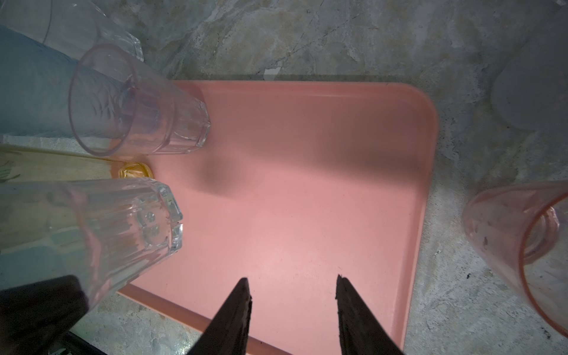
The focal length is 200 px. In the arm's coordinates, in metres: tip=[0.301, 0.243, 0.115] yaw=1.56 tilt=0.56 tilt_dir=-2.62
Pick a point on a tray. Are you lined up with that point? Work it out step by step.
Tray: at (300, 193)
Spot straight below the gripper: (321, 231)
Error right in the image ≈ -0.021 m
Error up in the image ≈ 0.036 m
Image right, in the arm's axes = (cos(yaw), sin(yaw)) = (cos(1.56), sin(1.56)) = (0.011, 1.000)
Image up, in the arm's axes = (-sin(yaw), cos(yaw)) = (-1.000, 0.011)
Move = error right × image right + error up × image up = -0.021 × (0.011, 1.000) + 0.036 × (-1.000, 0.011) = (-0.036, -0.021) m
Target = tip + move = (0.301, 0.243) + (-0.036, -0.021) = (0.265, 0.222) m
Distance to move = √((-0.036)² + (-0.021)²) = 0.042 m
Lined up (within 0.02 m)? 0.042 ≥ 0.02, so no
